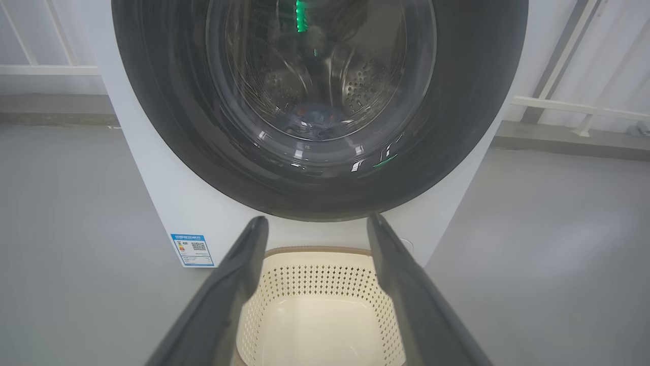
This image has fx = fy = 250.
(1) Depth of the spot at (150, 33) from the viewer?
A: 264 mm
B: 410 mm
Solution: A: 264 mm
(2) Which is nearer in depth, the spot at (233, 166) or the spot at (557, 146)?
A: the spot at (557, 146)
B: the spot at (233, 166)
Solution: B: the spot at (233, 166)
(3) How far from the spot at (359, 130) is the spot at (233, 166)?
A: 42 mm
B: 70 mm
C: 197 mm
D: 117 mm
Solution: C: 197 mm
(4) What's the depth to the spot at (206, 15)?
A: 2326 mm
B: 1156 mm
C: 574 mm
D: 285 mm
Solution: D: 285 mm
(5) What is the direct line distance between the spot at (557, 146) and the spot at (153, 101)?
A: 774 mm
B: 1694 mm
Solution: B: 1694 mm
